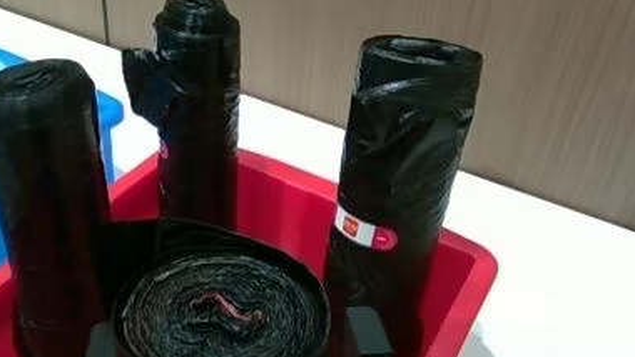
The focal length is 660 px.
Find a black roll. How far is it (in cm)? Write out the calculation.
Pixel: (181, 82)
Opposite edges: (132, 109), (238, 109)
Size in the image = 238 - 132 = 106 px
Actual size ≈ 4.9 cm
Distance = focal length * actual size / size in the image = 660 * 4.9 / 106 = 30.5 cm
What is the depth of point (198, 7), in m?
0.29
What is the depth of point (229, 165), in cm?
32.0
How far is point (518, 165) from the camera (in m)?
0.44
